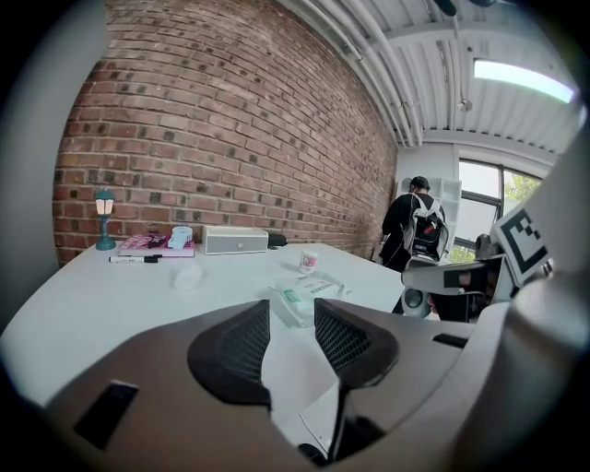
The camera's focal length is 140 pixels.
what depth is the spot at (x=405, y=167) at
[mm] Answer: 2090 mm.
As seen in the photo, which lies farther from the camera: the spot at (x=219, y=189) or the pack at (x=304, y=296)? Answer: The spot at (x=219, y=189).
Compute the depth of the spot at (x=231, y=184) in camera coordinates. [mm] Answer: 551 mm.
